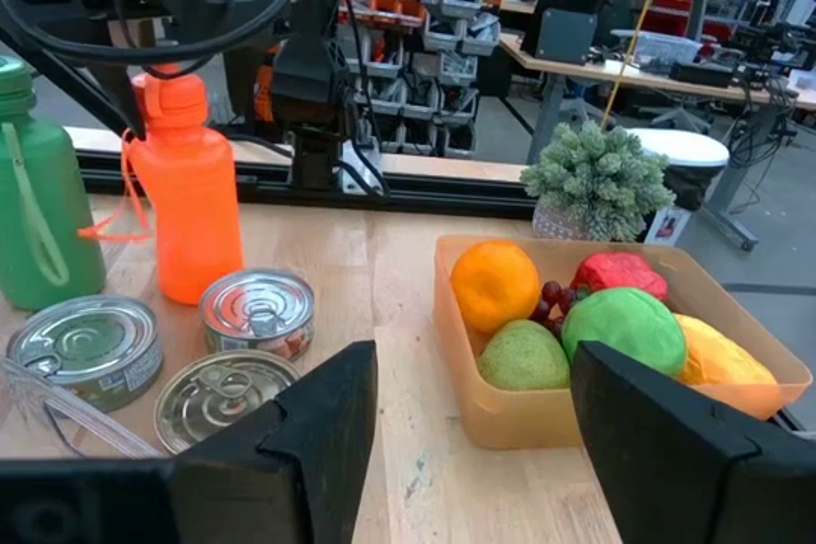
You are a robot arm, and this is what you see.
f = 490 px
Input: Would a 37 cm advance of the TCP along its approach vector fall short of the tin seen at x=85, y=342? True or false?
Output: false
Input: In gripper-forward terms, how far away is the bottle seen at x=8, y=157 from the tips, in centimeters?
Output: 22.3 cm or so.
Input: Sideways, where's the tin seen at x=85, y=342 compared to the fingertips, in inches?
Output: I'd say 9.4 in to the left.
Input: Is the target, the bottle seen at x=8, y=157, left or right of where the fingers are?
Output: The answer is left.
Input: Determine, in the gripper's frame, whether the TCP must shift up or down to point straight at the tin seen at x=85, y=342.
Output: Move down.
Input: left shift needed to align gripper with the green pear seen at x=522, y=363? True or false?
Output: false
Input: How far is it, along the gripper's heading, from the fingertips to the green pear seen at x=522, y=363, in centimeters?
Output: Still 18.3 cm.
